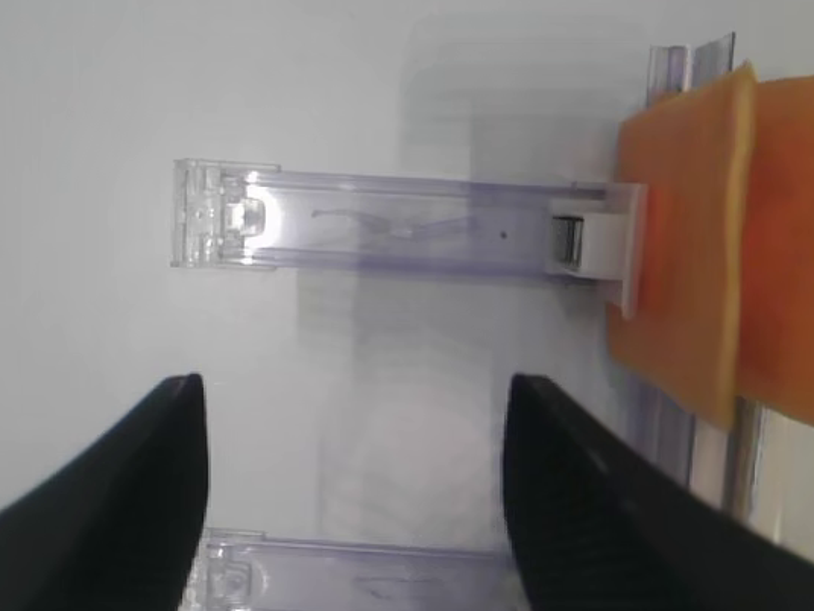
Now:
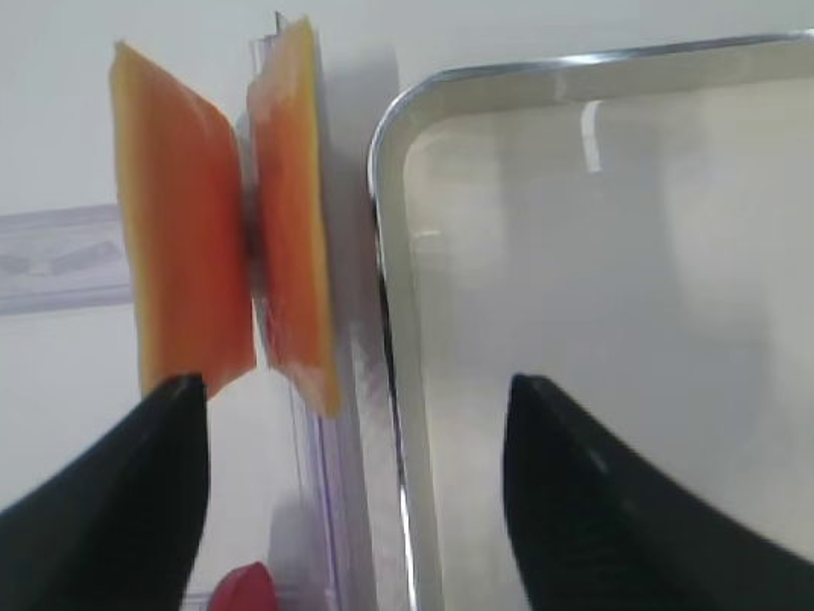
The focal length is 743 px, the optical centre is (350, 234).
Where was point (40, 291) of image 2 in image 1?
[398, 253]
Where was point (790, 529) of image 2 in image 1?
out of view
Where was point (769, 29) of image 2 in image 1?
out of view
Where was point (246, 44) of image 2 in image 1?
[648, 50]
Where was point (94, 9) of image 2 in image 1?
out of view
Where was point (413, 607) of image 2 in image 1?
hidden
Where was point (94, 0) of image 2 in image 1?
out of view
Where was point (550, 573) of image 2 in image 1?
on the gripper
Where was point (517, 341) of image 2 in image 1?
out of view
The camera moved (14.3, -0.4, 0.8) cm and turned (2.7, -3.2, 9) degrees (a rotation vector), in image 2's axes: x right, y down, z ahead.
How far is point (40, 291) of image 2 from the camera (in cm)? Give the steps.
Match in image 1: (398, 253)
Lens distortion: small
Corrected for the turn = (398, 253) rotated by (-2.7, 3.2, -9) degrees = (445, 277)
Shift in x = 445 - 40 = 405 px
Pixels from centre = 445 - 350 = 95 px
Depth = (focal length * move right - pixels from centre * move ahead) / shift = (743 * 14.3 - 95 * 0.8) / 405 = (10624.9 - 76) / 405 = 10548.9 / 405 = 26.0 cm
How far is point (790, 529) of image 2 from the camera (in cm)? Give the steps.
Match in image 1: out of view, so can't triangulate
Depth by eye ~ 24.1 cm
